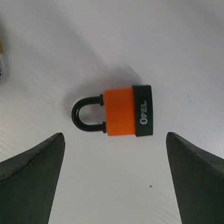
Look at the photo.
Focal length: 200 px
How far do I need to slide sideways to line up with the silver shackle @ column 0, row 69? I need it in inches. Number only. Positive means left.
+3.9

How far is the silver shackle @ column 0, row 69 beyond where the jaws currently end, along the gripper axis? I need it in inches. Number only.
2.2

